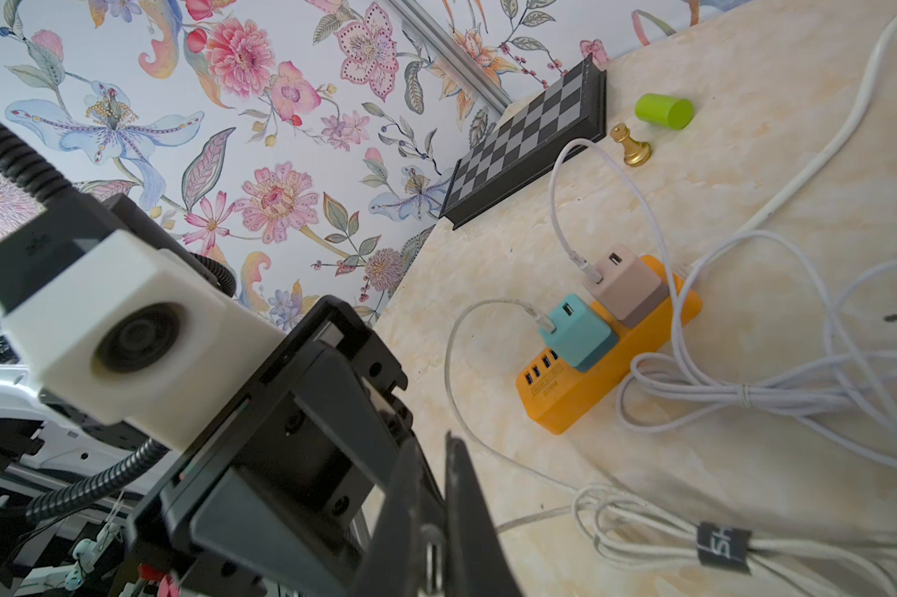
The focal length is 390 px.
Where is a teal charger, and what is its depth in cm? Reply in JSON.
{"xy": [581, 338], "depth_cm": 29.0}
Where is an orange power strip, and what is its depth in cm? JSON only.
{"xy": [558, 393], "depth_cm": 31.6}
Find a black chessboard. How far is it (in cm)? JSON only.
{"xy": [511, 158], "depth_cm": 61.4}
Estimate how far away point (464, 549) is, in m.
0.066
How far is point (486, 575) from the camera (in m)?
0.061
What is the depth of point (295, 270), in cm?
79.6
